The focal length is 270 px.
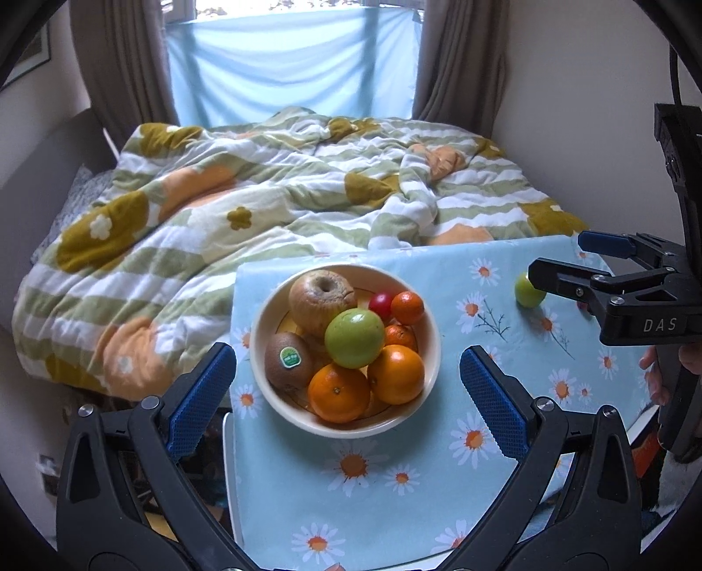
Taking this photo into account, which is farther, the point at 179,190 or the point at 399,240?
the point at 179,190

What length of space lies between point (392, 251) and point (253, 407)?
0.28m

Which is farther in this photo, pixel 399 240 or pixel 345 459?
pixel 399 240

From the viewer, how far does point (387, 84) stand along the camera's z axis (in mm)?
1232

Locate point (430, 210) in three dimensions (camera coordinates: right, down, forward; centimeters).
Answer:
(20.5, -14.7, 65.5)

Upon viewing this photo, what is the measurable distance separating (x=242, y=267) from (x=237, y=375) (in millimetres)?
159

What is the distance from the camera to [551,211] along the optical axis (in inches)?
24.74

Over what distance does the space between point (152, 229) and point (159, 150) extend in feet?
1.07

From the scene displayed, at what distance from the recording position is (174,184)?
2.057ft

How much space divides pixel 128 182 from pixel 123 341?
0.55 meters

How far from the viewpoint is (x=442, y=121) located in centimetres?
126.9

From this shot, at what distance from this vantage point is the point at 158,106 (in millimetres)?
888

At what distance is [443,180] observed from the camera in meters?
0.86

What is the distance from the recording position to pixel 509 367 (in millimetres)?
280

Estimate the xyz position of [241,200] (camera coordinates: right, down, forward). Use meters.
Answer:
(-0.285, -0.181, 0.665)

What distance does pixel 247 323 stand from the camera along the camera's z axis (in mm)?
311
